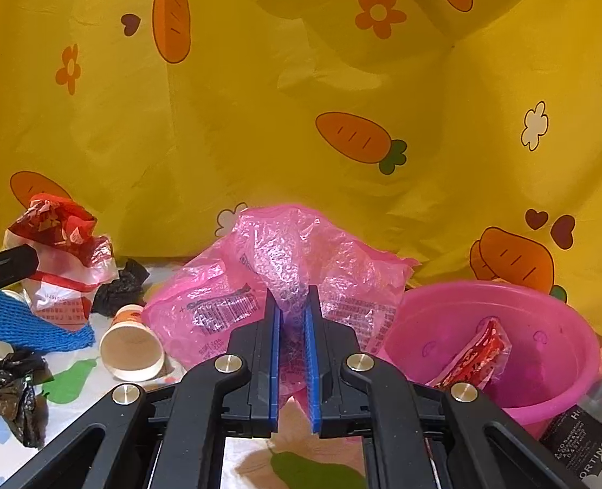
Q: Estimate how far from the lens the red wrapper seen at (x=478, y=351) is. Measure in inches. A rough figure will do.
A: 13 in
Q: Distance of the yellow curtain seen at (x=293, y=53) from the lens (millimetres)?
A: 485 mm
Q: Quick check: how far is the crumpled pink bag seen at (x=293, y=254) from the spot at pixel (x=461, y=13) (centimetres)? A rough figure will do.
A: 53 cm
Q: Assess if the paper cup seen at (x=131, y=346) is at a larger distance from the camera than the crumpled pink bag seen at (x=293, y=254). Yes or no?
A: yes
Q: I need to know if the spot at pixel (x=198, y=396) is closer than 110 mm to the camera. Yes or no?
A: yes
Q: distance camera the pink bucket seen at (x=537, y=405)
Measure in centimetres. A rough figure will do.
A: 18 cm
